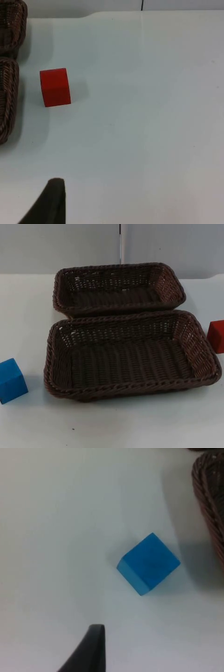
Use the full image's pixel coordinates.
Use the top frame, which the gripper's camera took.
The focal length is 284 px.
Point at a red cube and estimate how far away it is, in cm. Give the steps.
Position in the image: (54, 87)
Edges: (52, 69), (57, 105)
Apparent size = √((57 - 52)² + (105 - 69)²) = 36 px
True size ≈ 6.6 cm
Distance from the camera = focal length · true size / apparent size = 284 · 6.6 / 36 = 52.1 cm
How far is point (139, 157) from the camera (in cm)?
44.7
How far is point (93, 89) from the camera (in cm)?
55.3
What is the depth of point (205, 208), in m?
0.388
